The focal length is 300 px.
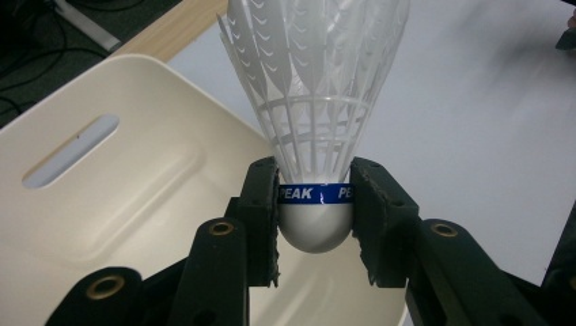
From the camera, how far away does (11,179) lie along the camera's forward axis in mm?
214

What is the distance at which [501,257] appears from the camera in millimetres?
302

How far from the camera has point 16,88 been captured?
1236 millimetres

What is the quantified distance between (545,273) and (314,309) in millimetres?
235

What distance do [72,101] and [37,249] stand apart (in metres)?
0.133

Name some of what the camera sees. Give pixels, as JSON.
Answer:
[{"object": "white shuttlecock", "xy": [315, 136]}]

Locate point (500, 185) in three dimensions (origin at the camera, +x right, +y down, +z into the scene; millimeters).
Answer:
(242, 25, 333)

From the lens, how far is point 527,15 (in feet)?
1.413

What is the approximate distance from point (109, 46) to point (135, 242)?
132.0 cm

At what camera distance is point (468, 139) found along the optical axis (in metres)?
0.357

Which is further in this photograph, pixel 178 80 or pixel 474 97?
pixel 474 97

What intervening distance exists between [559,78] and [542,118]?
0.074 m

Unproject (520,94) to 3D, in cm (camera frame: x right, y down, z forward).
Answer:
(30.2, -8.9, 38.0)

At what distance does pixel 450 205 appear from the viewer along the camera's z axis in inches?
12.85

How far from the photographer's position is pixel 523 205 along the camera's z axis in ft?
1.058

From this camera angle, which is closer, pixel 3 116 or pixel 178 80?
pixel 178 80

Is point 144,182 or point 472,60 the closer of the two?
point 144,182

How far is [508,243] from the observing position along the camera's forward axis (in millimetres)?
308
